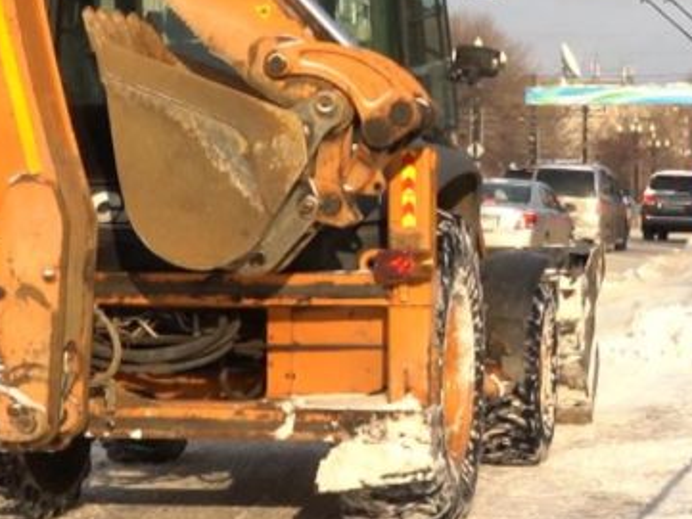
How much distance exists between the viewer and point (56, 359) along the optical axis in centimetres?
724

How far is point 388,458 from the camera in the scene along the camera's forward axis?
7468 mm

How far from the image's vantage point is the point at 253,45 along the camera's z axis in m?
7.16

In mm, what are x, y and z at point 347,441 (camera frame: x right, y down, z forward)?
(10, 670, 7509)

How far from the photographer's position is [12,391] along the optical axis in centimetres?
724

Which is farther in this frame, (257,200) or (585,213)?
(585,213)

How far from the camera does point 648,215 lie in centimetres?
4939

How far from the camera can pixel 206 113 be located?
23.5 ft

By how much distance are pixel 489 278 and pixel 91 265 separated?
2520mm

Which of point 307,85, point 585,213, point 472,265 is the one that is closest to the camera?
point 307,85

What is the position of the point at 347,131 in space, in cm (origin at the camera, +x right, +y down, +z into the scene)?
(1, -45, 711)

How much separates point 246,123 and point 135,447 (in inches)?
136

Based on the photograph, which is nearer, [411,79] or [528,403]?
[411,79]

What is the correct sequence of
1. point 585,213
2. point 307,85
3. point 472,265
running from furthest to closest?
point 585,213 > point 472,265 > point 307,85

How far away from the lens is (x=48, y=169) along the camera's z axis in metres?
7.24

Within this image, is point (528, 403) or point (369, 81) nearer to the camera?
point (369, 81)

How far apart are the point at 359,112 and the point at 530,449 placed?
9.71 ft

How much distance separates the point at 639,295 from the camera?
21.9 metres

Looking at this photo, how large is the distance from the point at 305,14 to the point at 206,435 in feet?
5.25

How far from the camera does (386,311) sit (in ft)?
24.5

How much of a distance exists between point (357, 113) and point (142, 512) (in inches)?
96.5

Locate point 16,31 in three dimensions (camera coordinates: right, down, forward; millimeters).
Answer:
(-1160, -809, 7274)

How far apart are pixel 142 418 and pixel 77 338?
44 centimetres
